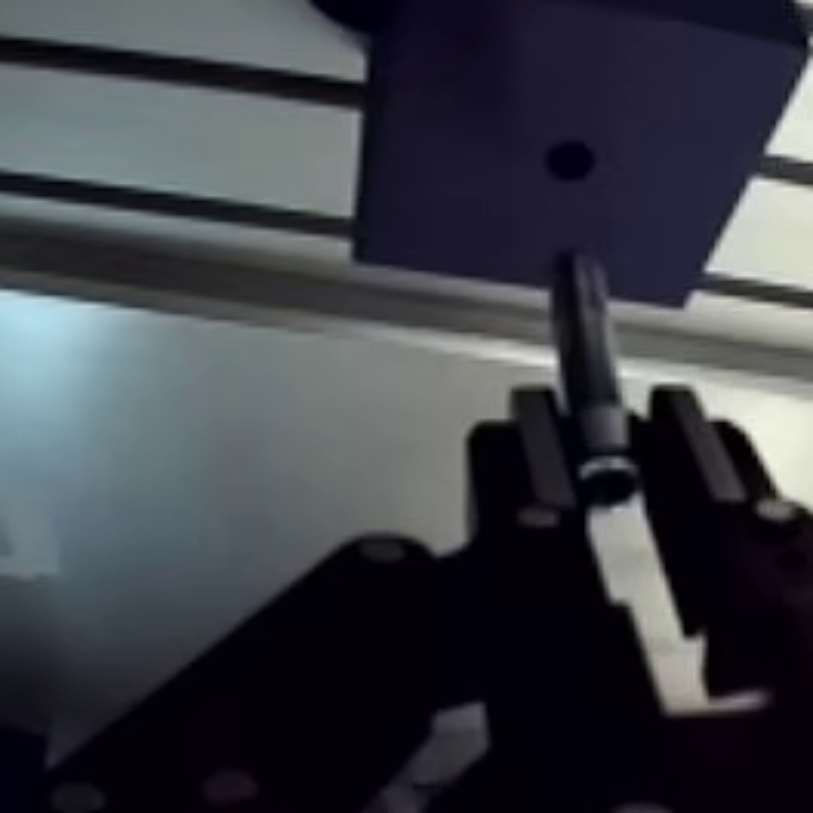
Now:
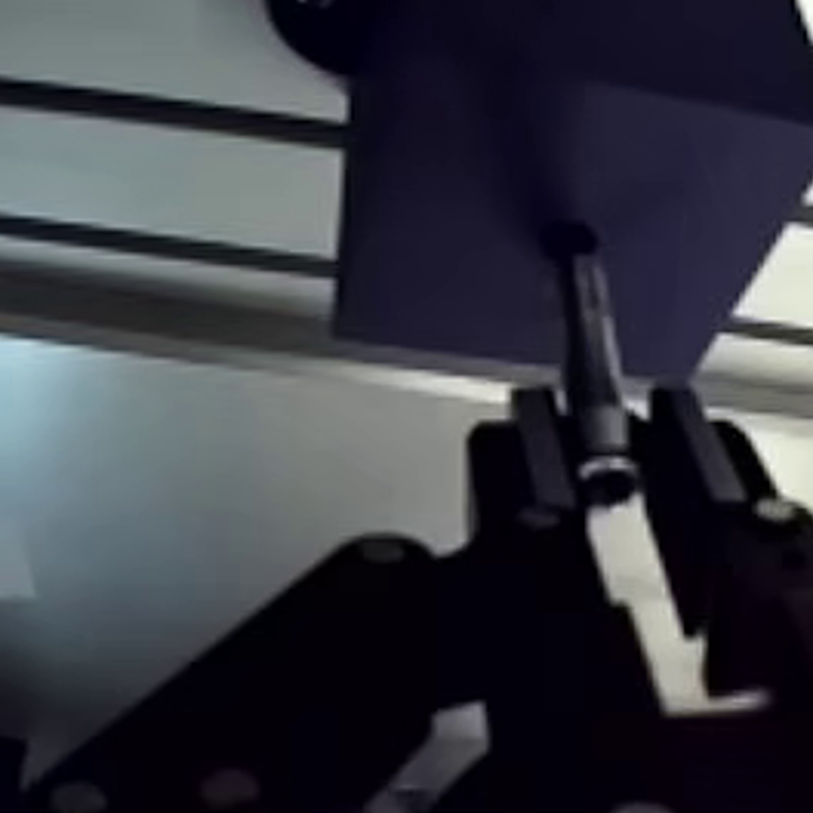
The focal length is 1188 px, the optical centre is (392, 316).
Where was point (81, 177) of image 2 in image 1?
[117, 138]
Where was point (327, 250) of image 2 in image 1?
[347, 209]
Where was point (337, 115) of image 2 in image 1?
[357, 75]
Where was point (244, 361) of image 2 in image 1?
[269, 320]
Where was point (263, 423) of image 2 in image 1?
[286, 385]
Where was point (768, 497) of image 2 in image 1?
on the gripper
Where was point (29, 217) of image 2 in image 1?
[67, 178]
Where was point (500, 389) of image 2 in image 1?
[512, 349]
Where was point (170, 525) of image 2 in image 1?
[195, 495]
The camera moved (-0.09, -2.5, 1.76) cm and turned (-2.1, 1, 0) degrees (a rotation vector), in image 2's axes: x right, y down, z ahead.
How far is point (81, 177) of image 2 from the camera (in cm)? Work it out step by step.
In image 1: (117, 138)
Lens distortion: too large to triangulate
Estimated depth ≈ 29.7 cm
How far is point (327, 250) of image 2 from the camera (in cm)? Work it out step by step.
In image 1: (347, 209)
Lens distortion: small
Without the rotation = (347, 209) rotated by (2.1, -1, 0) degrees = (326, 165)
Shift in y = 165 - 250 = -85 px
Pixels from centre = 165 - 316 = -151 px
Depth = (focal length · move down - pixels from centre · move ahead) / shift = (1188 · (-2.5) - (-151) · 1.76) / (-85) = (-2970 - (-265.76)) / (-85) = -2704.24 / (-85) = 31.8 cm
